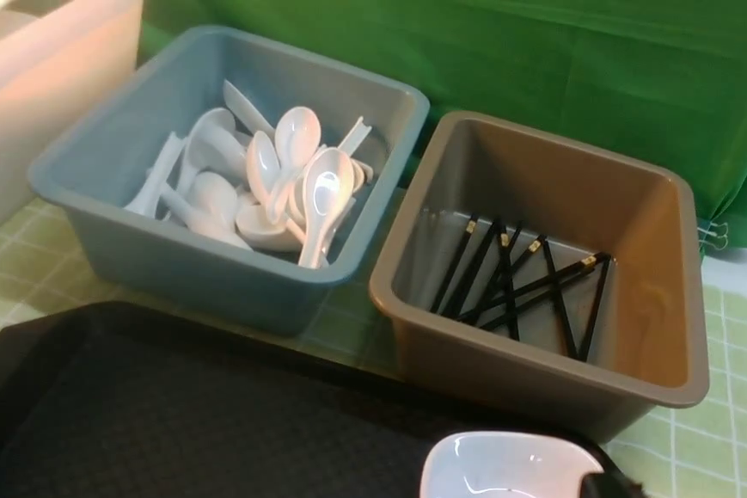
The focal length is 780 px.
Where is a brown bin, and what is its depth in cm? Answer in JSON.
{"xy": [502, 170], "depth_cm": 70.6}
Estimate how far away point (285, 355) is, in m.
0.555
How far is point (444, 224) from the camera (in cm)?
71.9
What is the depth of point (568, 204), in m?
0.714
